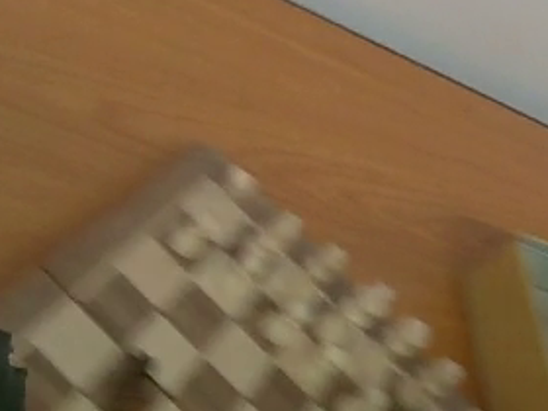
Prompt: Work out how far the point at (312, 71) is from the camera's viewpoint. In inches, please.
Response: ~24.6 inches

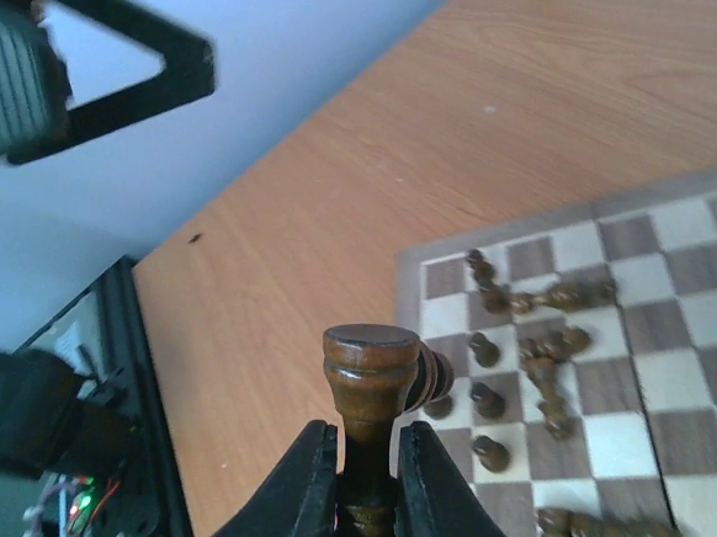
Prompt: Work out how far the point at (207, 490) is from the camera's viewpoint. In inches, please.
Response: ~14.6 inches

